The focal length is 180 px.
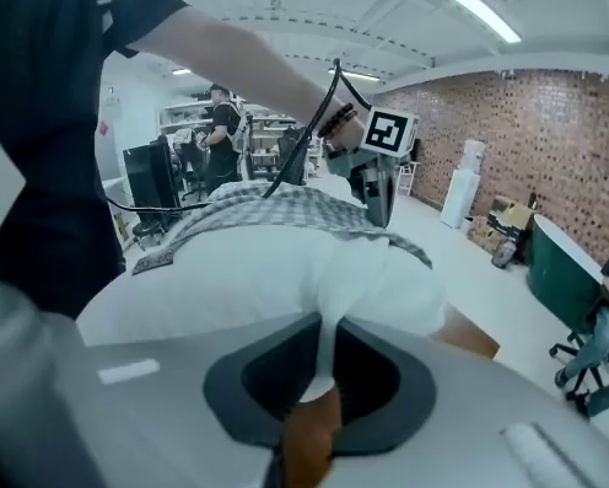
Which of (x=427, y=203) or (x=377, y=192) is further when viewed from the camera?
(x=427, y=203)

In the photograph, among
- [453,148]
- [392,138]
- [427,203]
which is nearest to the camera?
[392,138]

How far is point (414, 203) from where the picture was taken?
10.978 feet

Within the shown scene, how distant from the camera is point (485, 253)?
5.957 feet

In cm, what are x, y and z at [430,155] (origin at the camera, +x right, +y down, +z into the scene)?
(263.9, -182.6, 304.4)

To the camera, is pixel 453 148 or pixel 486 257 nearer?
pixel 486 257

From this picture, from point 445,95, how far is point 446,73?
48.8 cm

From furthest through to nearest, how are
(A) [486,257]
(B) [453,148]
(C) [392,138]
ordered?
(B) [453,148]
(A) [486,257]
(C) [392,138]

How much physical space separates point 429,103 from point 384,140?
4.501 metres

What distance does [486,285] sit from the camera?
137.8cm

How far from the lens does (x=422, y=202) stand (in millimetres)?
3433

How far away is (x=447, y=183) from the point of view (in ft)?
9.060

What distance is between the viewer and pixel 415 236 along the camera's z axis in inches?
88.90

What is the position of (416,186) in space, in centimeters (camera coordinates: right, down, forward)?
(257.6, -129.1, 360.7)

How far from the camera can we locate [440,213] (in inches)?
115.55

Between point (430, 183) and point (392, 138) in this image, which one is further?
point (430, 183)

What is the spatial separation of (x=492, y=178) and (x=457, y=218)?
34.35 inches

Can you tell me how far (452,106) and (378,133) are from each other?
4.029m

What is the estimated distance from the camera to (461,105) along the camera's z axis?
79.24 inches

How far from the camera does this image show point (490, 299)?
48.65 inches

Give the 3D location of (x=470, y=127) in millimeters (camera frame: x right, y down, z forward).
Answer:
(2806, -1926, 1978)

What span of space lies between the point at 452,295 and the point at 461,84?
3703mm

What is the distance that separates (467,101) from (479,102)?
26.9 centimetres
